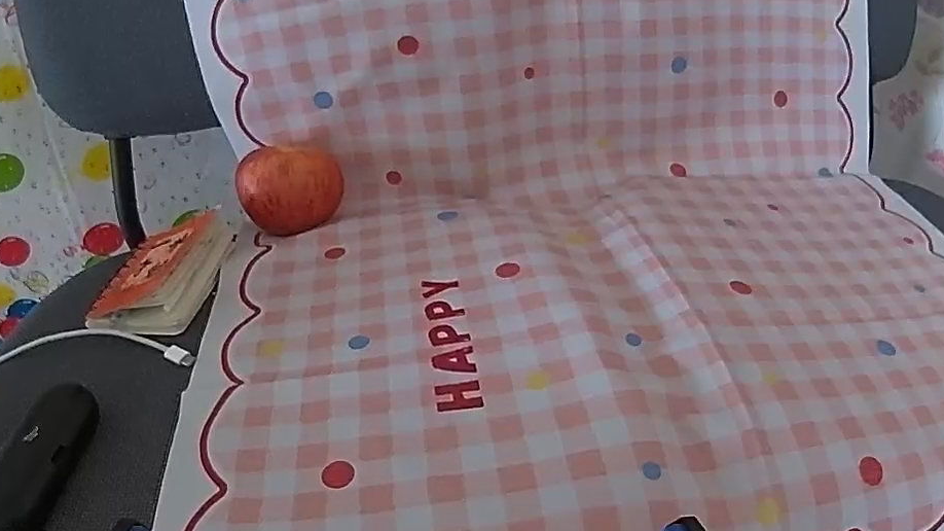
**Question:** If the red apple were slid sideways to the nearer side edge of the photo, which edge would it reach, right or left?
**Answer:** left

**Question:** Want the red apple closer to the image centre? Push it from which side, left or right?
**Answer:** left

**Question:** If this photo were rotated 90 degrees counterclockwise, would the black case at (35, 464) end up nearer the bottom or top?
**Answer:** bottom

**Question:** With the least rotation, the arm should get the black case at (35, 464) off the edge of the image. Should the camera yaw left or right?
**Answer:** right

